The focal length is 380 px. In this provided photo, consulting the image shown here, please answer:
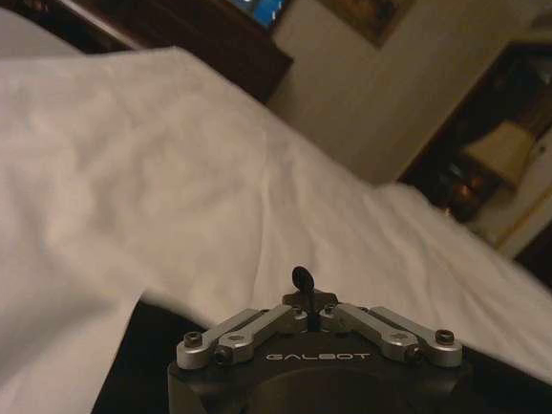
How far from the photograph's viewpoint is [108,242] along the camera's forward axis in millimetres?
300

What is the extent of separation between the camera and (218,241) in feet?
1.313

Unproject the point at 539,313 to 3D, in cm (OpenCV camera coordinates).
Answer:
(61.4, 24.8, 85.2)

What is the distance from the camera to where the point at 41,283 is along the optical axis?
22.4 cm

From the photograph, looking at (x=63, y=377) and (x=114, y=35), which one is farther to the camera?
(x=114, y=35)

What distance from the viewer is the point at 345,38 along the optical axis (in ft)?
10.347

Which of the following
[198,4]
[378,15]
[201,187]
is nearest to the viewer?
[201,187]

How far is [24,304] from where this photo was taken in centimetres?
20.5

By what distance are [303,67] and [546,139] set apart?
189.0 cm

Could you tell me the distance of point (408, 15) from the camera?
311.2 centimetres

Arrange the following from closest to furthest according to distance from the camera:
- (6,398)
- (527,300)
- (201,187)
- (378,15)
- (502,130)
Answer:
(6,398)
(201,187)
(527,300)
(502,130)
(378,15)

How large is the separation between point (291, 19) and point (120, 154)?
119.38 inches

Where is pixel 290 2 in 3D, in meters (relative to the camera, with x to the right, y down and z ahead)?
(0.119, -1.623, 3.010)

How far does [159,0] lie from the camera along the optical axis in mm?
2539

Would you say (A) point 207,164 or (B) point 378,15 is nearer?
(A) point 207,164

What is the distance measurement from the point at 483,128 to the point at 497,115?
0.454 feet

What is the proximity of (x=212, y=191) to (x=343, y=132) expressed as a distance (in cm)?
312.7

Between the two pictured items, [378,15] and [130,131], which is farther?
[378,15]

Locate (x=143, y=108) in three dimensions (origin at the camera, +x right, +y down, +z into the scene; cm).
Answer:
(-21.5, -16.0, 62.2)

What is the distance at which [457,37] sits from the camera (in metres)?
3.206

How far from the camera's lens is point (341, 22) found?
10.171 ft

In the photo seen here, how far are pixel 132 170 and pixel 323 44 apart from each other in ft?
10.158

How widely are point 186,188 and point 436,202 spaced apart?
307.7 cm
